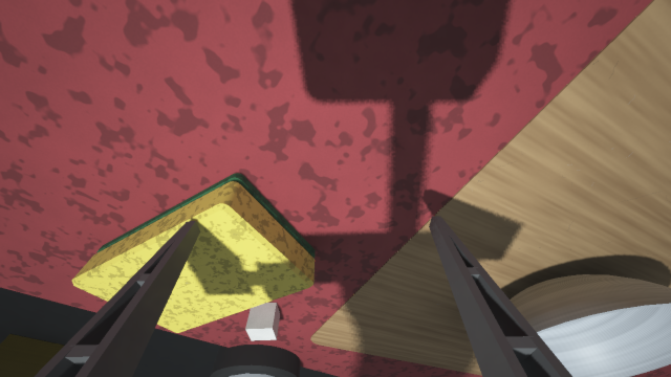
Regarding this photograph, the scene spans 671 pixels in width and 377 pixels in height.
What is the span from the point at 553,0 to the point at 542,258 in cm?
15.8

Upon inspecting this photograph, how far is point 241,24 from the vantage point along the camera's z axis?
0.091 m

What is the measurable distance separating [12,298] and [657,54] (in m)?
2.648

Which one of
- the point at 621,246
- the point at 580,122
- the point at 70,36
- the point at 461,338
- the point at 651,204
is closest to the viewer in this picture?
the point at 70,36

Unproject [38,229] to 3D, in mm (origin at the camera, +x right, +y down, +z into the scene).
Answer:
(-174, 24, 151)

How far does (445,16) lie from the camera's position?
9.1 cm

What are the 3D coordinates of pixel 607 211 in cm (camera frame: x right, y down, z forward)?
(15.9, 1.3, 15.1)

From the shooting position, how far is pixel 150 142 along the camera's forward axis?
0.389ft

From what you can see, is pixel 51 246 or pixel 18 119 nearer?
pixel 18 119

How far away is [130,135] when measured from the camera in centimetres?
11.6

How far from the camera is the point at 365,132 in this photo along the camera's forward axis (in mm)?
118

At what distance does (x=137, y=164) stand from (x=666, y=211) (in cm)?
29.3

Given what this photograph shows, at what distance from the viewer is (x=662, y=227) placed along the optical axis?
161 mm

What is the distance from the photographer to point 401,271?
18.3cm

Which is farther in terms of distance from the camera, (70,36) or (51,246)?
(51,246)

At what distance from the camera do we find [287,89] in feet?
0.346

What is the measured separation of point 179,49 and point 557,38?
0.140 metres
